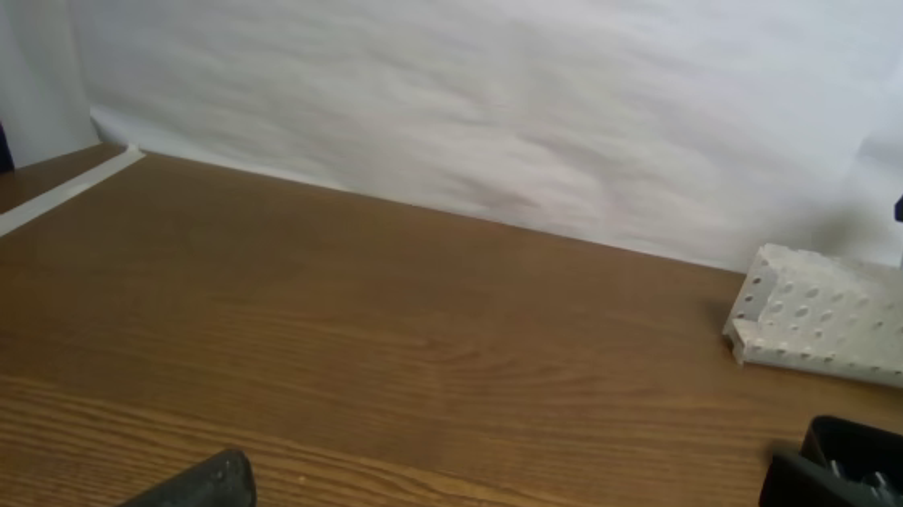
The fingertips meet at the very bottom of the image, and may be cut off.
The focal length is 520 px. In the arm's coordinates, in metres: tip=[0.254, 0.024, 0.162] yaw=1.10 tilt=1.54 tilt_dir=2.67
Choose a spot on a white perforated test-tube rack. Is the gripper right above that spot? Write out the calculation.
White perforated test-tube rack: pixel (839, 316)
Spot straight below the gripper: below the image
Gap right in the image ≈ 0.284 m
Gap up in the image ≈ 0.326 m
Image right, in the arm's axes = (cos(yaw), sin(yaw)) = (cos(1.10), sin(1.10)) = (0.454, 0.891)
Image up, in the arm's axes = (-sin(yaw), cos(yaw)) = (-0.891, 0.454)
Move = gap right × image right + gap up × image up = 0.284 × (0.454, 0.891) + 0.326 × (-0.891, 0.454) = (-0.162, 0.401) m
Goal = tip + move = (0.254, 0.024) + (-0.162, 0.401) = (0.092, 0.425) m
Distance to move = √((-0.162)² + 0.401²) = 0.432 m
Lined up (within 0.02 m)? 0.432 ≥ 0.02, so no
